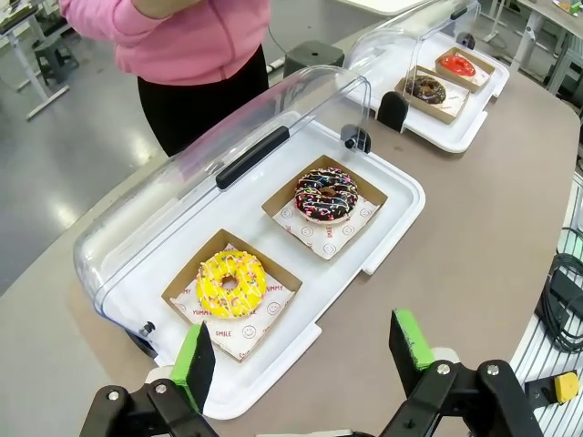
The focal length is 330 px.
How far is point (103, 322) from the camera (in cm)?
42.3
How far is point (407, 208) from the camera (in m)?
0.487
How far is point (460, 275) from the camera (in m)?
0.447
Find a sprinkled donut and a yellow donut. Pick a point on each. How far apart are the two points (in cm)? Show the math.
Sprinkled donut: at (326, 195), depth ≈ 47.6 cm
Yellow donut: at (235, 302), depth ≈ 40.1 cm
Gap across the image ≈ 18.5 cm
Depth gap = 47.6 − 40.1 = 7.5 cm
Straight-line distance = √(gap across the image² + depth gap²) = √(18.5² + 7.5²) = 20.0 cm
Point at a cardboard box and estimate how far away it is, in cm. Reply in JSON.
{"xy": [480, 64], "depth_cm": 70.8}
